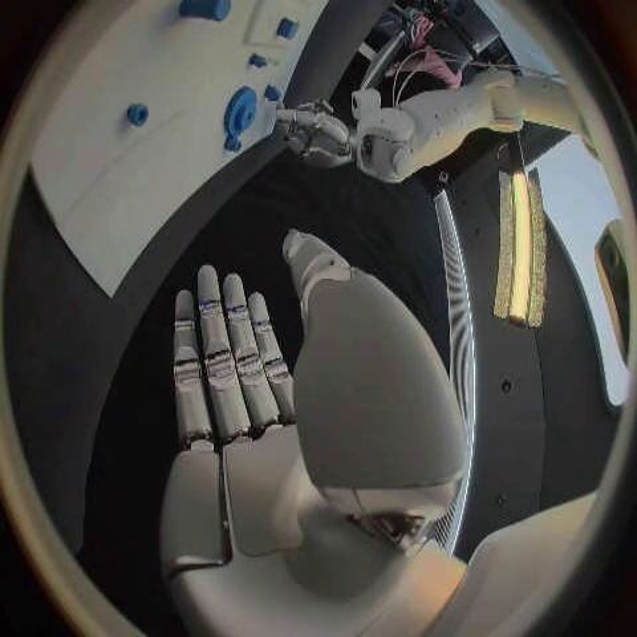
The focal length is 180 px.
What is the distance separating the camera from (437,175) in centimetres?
182.3

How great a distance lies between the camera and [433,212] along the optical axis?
1722 mm

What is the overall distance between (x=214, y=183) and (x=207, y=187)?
19 mm

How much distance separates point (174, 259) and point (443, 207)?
2616 mm

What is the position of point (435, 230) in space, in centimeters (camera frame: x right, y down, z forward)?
(133.0, -77.1, 159.8)

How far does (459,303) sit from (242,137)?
5.550 ft

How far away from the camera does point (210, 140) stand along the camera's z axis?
16.9cm

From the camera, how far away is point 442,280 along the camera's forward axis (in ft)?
4.401

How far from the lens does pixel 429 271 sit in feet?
4.040

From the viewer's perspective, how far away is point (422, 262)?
3.961 feet

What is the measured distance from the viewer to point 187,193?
0.639ft

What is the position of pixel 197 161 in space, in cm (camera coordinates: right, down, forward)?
(-15.4, -16.7, 17.2)

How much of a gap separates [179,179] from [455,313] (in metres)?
1.726

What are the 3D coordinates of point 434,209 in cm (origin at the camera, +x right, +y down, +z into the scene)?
(154.1, -112.0, 181.9)

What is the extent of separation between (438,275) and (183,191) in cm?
169.9

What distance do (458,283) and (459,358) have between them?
58.2cm

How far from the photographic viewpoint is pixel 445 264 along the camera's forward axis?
147.8 cm

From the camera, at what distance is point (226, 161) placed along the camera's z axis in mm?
237
